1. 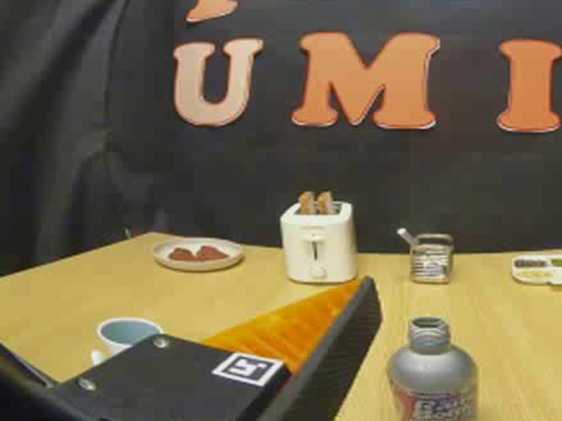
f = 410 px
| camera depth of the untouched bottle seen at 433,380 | 0.297 metres |
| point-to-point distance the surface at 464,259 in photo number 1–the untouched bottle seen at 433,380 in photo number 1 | 0.776 metres |
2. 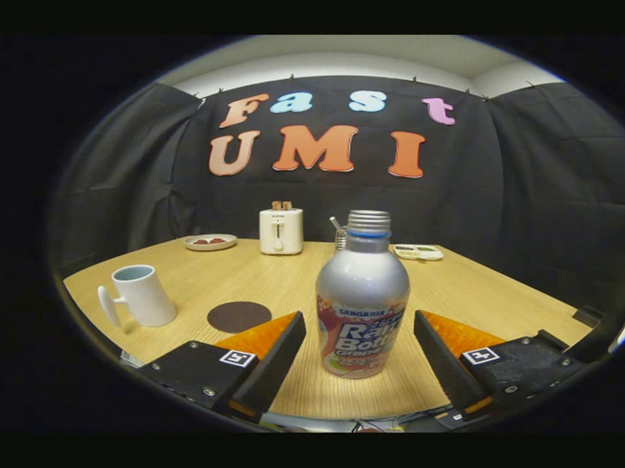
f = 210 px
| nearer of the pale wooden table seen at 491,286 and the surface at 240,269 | the pale wooden table seen at 491,286 |
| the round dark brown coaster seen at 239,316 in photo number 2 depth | 0.299 metres |
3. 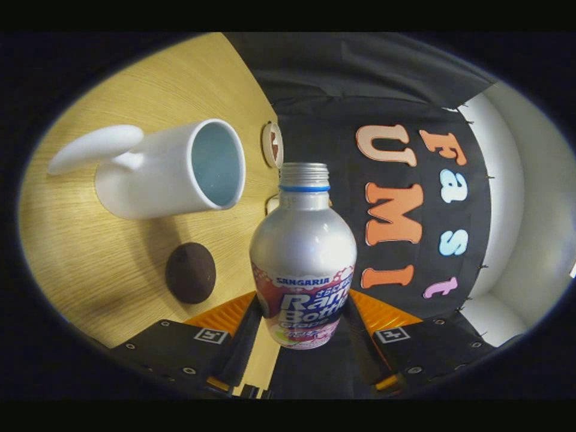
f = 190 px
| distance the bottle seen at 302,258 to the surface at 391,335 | 0.065 metres |
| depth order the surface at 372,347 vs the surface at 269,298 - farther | the surface at 269,298 |
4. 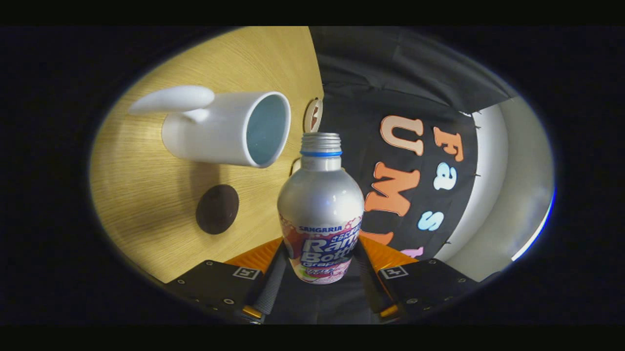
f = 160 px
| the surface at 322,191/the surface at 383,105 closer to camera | the surface at 322,191 |
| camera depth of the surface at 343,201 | 0.100 metres |
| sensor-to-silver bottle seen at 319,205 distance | 0.096 metres |
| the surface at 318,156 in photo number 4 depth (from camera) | 0.102 metres |
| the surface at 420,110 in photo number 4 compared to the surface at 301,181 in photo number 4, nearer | the surface at 301,181 in photo number 4 |
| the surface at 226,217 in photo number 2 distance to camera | 1.106 metres |
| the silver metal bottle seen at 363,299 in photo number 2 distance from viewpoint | 0.135 metres |
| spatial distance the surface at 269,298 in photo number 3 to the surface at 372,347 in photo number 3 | 0.071 metres |
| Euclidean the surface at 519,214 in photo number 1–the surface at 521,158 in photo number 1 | 0.175 metres |
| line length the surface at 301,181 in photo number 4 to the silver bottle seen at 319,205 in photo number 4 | 0.022 metres |
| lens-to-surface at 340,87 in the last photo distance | 0.768 metres |
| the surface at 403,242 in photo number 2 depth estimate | 0.954 metres |
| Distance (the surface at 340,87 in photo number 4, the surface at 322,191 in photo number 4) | 0.926 metres |
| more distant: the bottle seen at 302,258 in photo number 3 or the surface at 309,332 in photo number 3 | the surface at 309,332 in photo number 3 |
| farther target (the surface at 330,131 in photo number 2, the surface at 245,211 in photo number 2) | the surface at 245,211 in photo number 2 |
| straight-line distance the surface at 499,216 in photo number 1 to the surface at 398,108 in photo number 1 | 0.429 metres |
